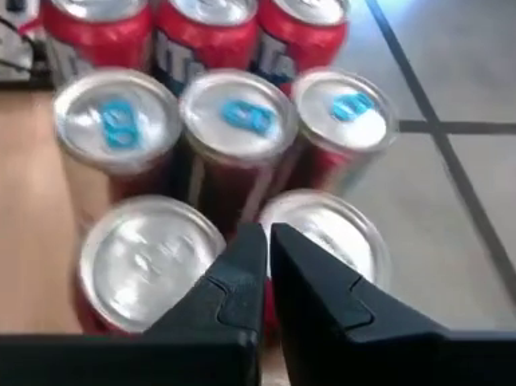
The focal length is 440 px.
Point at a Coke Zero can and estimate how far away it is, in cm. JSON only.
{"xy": [113, 106], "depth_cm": 18.6}
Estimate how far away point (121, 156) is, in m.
0.176
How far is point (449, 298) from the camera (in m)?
1.397
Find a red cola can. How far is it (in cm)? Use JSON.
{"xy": [205, 40], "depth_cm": 25.4}
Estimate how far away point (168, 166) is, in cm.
19.3
